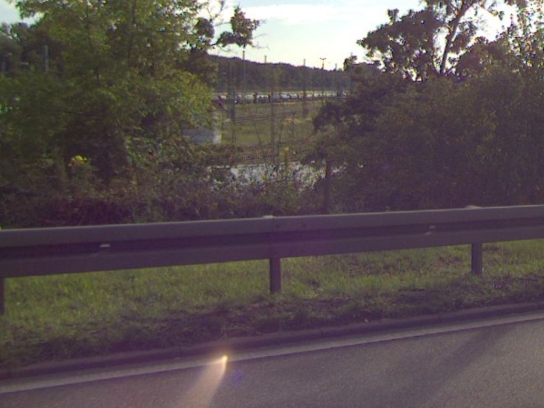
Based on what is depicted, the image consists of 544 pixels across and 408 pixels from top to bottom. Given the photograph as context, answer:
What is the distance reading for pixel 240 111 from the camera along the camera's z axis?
1201 centimetres

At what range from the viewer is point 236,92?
39.5ft

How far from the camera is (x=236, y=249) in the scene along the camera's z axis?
243 inches

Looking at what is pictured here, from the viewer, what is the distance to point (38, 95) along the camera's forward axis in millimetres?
11450

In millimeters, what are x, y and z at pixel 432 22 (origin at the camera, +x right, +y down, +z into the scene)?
(3739, -4099, 18480)

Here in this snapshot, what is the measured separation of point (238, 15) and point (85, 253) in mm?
9127

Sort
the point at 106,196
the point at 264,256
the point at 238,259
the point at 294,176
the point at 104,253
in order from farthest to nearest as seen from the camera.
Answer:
the point at 294,176 → the point at 106,196 → the point at 238,259 → the point at 264,256 → the point at 104,253

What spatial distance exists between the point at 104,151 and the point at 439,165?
190 inches

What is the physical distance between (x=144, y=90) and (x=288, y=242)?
213 inches

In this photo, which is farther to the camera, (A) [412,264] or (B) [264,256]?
(A) [412,264]

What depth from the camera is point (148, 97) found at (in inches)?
427

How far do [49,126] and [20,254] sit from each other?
797 cm

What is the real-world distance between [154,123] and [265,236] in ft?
23.0

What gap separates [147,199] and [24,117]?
7.65 ft

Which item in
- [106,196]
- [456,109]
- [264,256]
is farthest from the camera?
[456,109]

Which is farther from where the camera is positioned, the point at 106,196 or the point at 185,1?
the point at 185,1

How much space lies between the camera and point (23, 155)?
11.4 m

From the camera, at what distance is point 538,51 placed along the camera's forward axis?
1224cm

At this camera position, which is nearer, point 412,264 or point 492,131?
point 412,264

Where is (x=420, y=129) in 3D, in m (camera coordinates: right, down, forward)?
(2.39, -1.13, 12.77)

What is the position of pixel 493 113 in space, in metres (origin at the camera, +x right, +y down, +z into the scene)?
(3.39, -1.32, 12.00)

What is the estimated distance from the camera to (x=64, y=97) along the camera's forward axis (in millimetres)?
11831

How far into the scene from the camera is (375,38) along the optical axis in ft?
63.3
